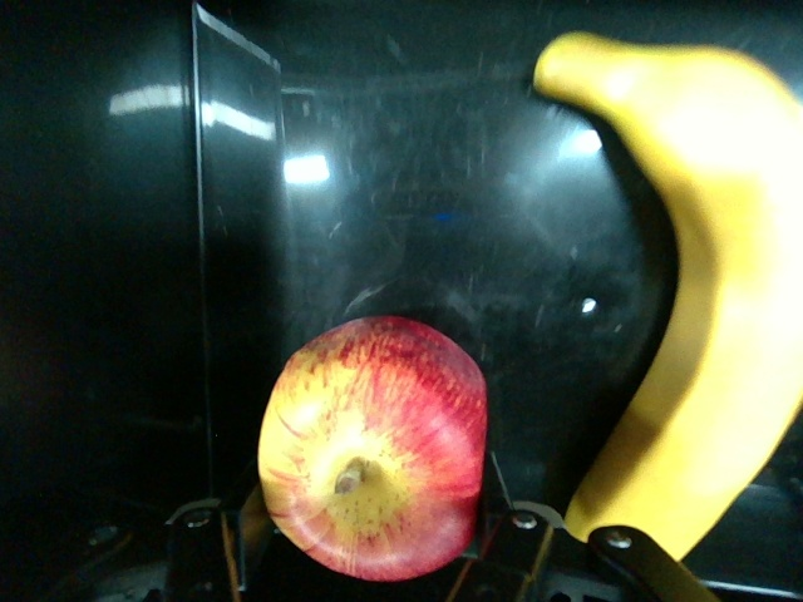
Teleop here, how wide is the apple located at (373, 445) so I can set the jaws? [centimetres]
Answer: 5.9
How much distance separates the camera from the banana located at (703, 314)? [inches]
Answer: 5.8
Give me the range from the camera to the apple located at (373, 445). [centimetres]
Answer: 12.2
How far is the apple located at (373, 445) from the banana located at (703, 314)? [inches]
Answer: 4.2
